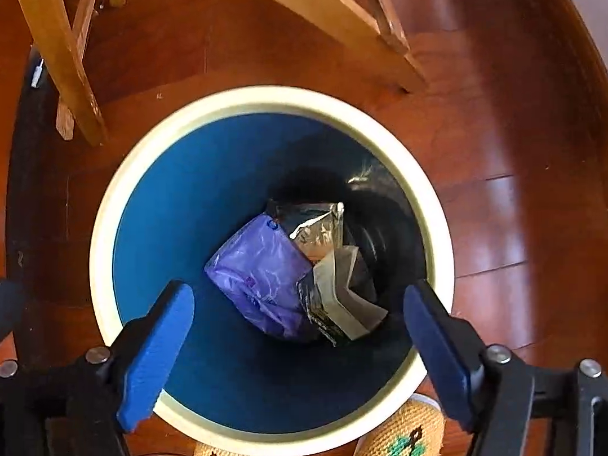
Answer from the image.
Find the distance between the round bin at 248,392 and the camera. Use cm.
The camera is 26.5 cm from the round bin at 248,392.
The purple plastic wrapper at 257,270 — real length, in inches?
It's about 5.8 in long.
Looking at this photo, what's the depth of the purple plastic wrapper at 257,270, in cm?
Estimated at 38.0 cm.
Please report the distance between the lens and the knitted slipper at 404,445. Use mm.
That's 334 mm.
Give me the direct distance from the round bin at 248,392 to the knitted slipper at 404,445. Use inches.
Around 9.4 in, point to point.
